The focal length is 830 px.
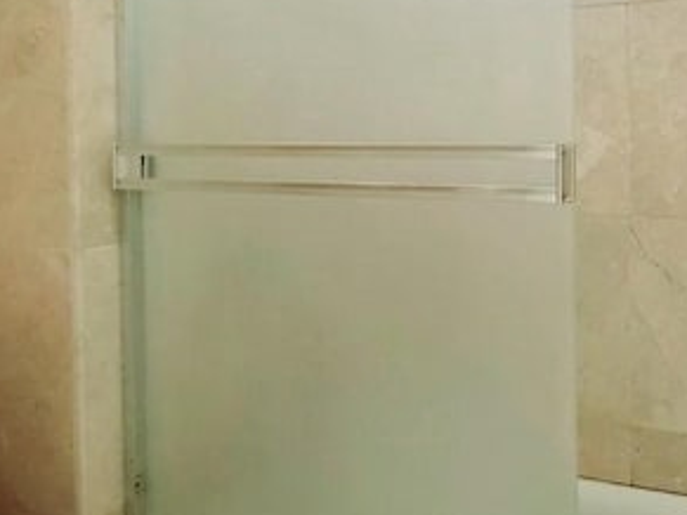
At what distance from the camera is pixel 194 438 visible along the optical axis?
1457 mm

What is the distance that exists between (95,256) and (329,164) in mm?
439

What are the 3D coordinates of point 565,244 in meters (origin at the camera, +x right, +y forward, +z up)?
(0.28, 1.13, 0.02)

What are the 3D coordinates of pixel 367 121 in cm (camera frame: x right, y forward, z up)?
(3, 122, 20)

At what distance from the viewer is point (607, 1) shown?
6.08ft

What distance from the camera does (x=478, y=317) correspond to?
1.20 metres

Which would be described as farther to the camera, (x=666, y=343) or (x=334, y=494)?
(x=666, y=343)

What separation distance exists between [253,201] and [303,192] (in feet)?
0.31

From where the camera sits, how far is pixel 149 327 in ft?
4.80

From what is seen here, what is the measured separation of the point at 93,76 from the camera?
4.38 feet

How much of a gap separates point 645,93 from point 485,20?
33.9 inches

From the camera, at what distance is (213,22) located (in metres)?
1.32

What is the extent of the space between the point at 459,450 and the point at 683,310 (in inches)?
34.1

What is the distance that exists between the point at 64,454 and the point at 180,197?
47cm

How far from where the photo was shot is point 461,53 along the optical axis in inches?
45.1

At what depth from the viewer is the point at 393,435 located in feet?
4.25

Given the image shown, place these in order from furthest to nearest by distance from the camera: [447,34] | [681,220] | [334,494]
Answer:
[681,220] → [334,494] → [447,34]

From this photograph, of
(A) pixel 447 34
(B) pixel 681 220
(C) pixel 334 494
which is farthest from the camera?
(B) pixel 681 220

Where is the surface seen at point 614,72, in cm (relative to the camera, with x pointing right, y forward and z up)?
(59, 187, 41)

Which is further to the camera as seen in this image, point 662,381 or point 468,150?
point 662,381

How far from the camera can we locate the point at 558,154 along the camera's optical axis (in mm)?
1102

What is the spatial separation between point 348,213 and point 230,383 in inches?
14.5

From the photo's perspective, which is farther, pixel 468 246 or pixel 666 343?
pixel 666 343
